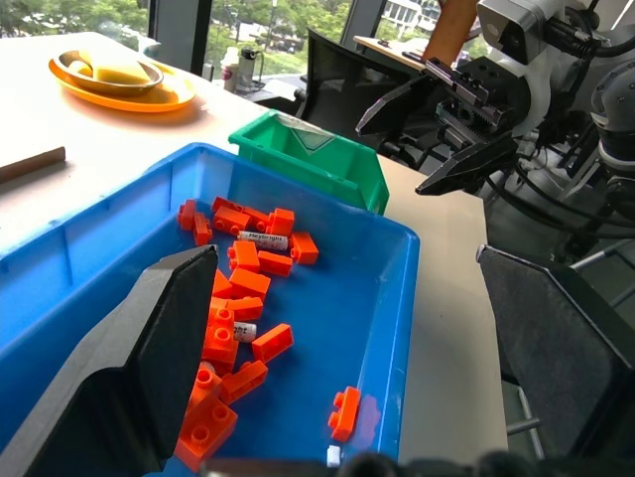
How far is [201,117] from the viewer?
0.572m

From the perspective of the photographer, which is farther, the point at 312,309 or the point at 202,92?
the point at 202,92

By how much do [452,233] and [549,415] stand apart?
0.470m

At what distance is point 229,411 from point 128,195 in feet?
0.547

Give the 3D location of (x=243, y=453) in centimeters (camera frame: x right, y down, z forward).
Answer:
(-4.1, 11.8, 21.4)

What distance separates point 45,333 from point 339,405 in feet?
0.597

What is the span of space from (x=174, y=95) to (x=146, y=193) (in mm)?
345

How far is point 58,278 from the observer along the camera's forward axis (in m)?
0.238

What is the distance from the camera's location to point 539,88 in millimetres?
262

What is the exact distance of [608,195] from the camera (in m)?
0.374

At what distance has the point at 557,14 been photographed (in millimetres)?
242

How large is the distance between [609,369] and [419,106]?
0.921 feet

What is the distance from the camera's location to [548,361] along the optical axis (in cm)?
7.4

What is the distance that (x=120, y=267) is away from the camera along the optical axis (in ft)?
0.944

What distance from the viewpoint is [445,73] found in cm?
27.4

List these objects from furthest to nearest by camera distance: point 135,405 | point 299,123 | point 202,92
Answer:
1. point 202,92
2. point 299,123
3. point 135,405

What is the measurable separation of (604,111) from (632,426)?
1.102 feet

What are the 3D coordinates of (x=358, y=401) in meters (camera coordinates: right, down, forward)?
(0.026, 0.101, 0.242)

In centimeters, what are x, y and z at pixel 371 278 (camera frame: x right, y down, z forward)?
(5.1, 3.7, 37.0)

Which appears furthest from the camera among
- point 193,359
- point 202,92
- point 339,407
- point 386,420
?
point 202,92

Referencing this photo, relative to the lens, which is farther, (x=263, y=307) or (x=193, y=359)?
(x=263, y=307)

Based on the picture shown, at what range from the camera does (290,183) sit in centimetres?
35.8

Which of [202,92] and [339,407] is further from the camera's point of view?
[202,92]
